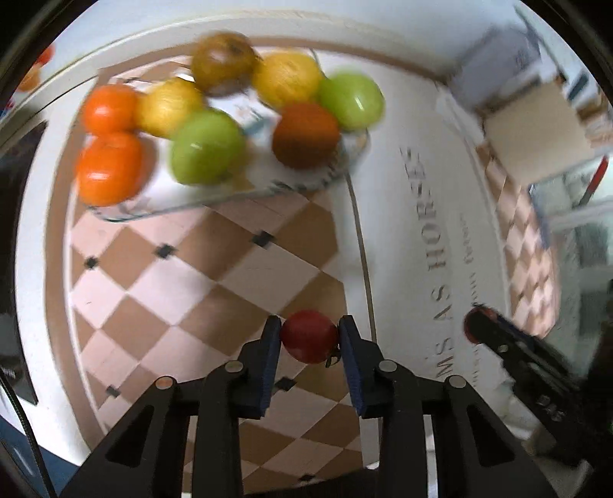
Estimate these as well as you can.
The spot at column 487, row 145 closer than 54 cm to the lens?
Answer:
Yes.
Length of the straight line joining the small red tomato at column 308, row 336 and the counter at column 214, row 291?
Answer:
Best guess: 10 cm.
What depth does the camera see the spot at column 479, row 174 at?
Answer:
26 cm or so.
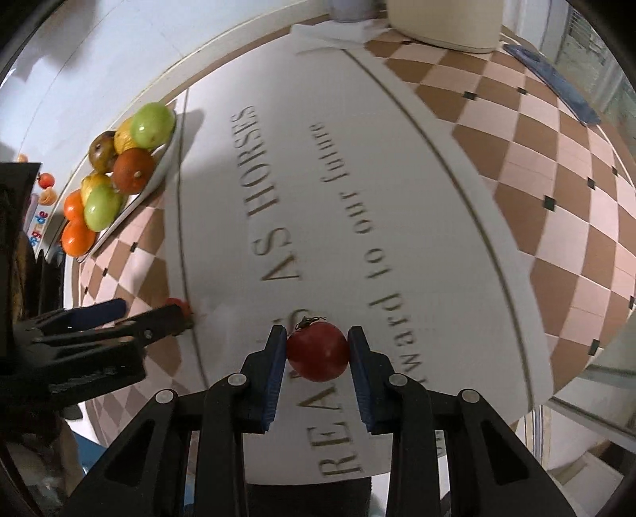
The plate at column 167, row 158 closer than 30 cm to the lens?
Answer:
Yes.
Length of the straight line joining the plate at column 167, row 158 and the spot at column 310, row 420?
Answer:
Best guess: 27 cm.
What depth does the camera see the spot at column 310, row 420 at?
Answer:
14 cm or so.
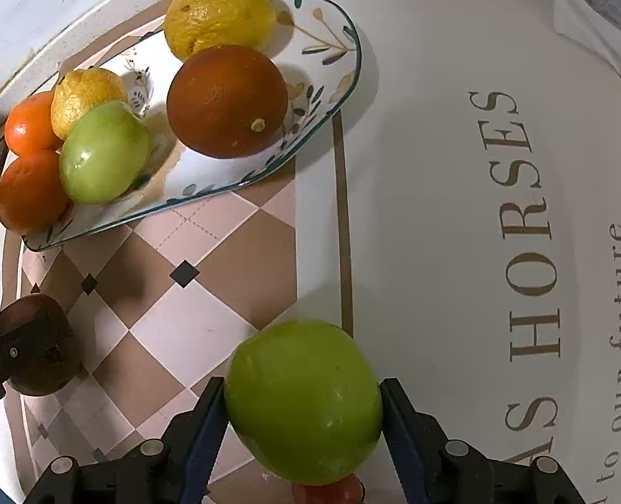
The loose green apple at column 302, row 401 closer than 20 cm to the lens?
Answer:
Yes.
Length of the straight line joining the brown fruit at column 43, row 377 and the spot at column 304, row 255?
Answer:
Best guess: 17 cm.
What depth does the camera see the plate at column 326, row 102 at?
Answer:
14 cm or so.
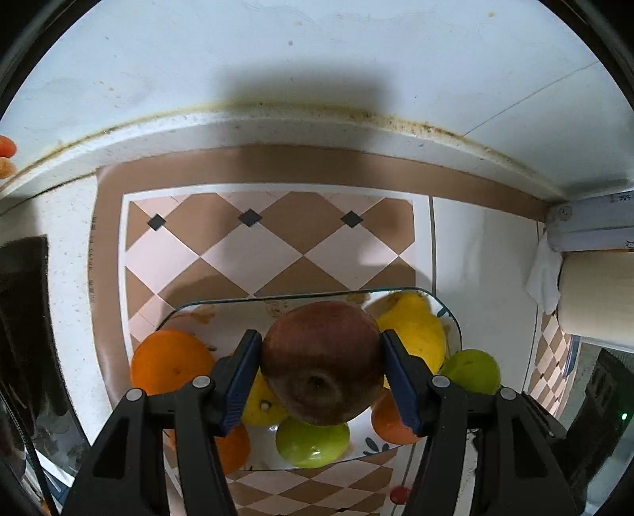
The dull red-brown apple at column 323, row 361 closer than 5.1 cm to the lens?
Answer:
No.
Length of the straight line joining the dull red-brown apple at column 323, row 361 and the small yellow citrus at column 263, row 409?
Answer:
Best guess: 6 cm.
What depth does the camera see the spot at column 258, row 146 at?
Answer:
18 cm or so.
